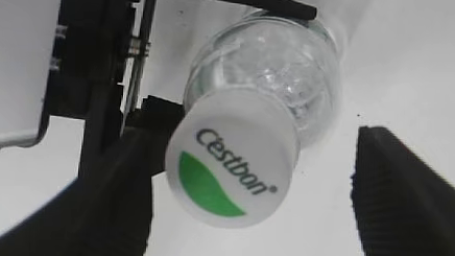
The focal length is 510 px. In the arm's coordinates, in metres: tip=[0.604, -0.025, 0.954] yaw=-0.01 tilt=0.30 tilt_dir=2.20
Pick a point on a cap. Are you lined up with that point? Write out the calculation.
Cap: at (231, 157)
Spot straight below the gripper: (254, 166)
Gap right in the picture ≈ -0.005 m
Gap up in the picture ≈ 0.002 m
Picture right, in the arm's axes = (cos(yaw), sin(yaw)) = (cos(-0.01), sin(-0.01)) = (1.000, -0.010)
Picture up, in the arm's axes = (-sin(yaw), cos(yaw)) = (0.010, 1.000)
Move = gap right × picture right + gap up × picture up = -0.005 × (1.000, -0.010) + 0.002 × (0.010, 1.000) = (-0.005, 0.002) m
Goal = tip + move = (0.604, -0.025) + (-0.005, 0.002) = (0.599, -0.023) m
Length of the move = √((-0.005)² + 0.002²) = 0.005 m
Lined up (within 0.02 m)? 0.005 < 0.02, so yes
